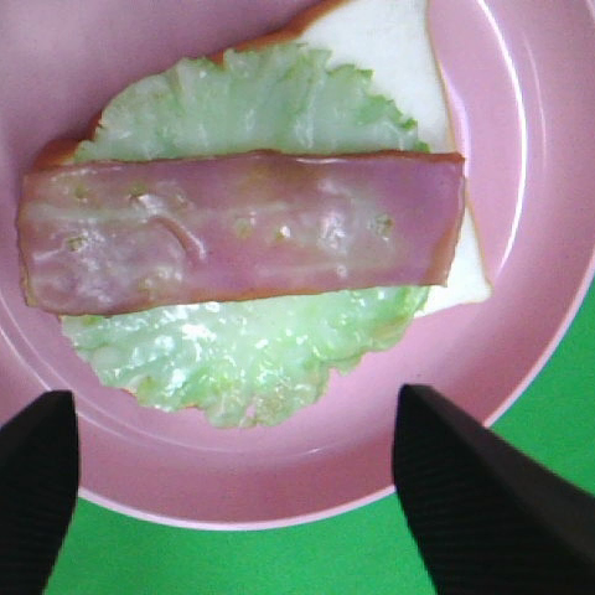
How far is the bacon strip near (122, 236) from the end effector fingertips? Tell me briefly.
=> Something like 2.6 in.
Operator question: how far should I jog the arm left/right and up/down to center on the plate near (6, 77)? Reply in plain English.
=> 2.3 in to the left and 2.5 in up in the gripper's frame.
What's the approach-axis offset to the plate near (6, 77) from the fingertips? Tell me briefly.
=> The plate near (6, 77) is 2.7 in ahead.
